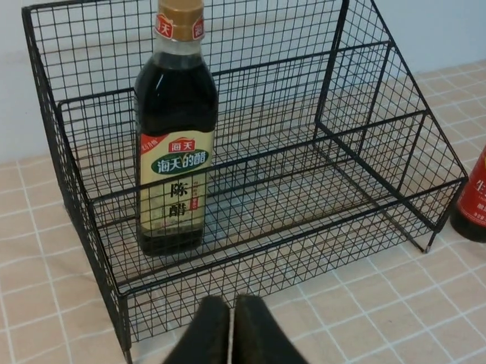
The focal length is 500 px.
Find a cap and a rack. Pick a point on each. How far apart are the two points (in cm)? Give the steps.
Cap: pixel (179, 18), depth ≈ 34.8 cm
Rack: pixel (338, 177), depth ≈ 68.4 cm
Offset across the image ≈ 20.7 cm
Depth offset = 68.4 − 34.8 = 33.6 cm
Distance = √(offset across the image² + depth offset²) = √(20.7² + 33.6²) = 39.5 cm
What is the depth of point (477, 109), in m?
0.853
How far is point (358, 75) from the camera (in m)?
0.853
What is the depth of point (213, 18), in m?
0.613
